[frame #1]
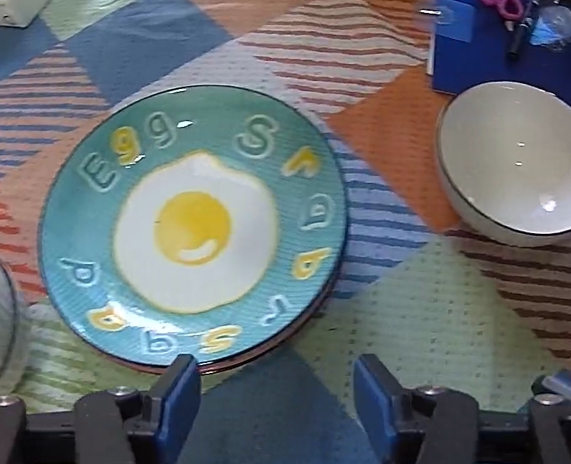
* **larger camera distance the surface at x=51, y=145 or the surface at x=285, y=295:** the surface at x=51, y=145
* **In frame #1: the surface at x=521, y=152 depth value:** 34.3 cm
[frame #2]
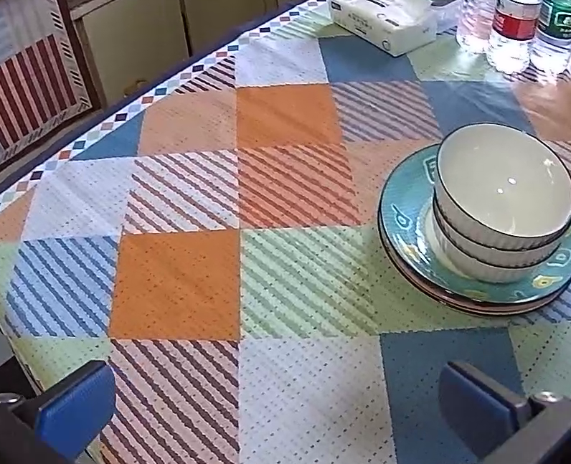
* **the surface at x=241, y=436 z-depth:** 40.3 cm
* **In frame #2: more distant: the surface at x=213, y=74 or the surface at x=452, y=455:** the surface at x=213, y=74
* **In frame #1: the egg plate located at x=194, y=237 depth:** 34.3 cm
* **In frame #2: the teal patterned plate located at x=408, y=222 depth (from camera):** 49.3 cm
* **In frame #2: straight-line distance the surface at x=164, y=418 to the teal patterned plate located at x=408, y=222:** 28.0 cm
